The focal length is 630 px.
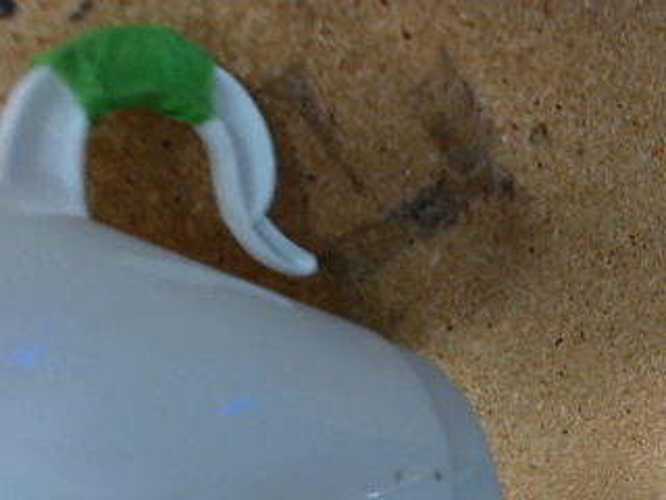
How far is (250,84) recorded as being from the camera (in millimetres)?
107

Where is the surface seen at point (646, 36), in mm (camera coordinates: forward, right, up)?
(131, 62, 43)

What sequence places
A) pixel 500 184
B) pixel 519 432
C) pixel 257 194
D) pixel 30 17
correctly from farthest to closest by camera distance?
1. pixel 519 432
2. pixel 500 184
3. pixel 257 194
4. pixel 30 17

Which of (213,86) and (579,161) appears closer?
(213,86)

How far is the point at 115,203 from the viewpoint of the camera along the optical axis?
0.353 ft

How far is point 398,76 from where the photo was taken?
4.54 inches

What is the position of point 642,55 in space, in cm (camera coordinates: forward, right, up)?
(13.3, 6.2, 4.0)

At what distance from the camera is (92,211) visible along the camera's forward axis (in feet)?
0.350

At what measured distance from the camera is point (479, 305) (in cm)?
14.8

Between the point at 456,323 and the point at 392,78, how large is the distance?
6.1 centimetres

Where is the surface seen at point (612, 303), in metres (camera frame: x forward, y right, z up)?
(0.164, 0.069, -0.014)

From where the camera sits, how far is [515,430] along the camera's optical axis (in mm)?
172

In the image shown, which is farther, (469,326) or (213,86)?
(469,326)

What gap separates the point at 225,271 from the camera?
0.121m

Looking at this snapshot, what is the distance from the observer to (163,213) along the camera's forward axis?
0.365 feet

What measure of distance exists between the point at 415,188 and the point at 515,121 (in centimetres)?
2.4

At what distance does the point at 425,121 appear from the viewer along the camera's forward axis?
0.122 m

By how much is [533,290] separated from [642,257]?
0.031 m

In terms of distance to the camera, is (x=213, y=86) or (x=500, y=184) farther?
(x=500, y=184)

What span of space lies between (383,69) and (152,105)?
4.1 centimetres

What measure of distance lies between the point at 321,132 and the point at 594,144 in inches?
2.47

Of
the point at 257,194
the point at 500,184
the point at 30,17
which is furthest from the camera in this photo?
the point at 500,184

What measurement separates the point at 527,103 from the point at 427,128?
22 millimetres
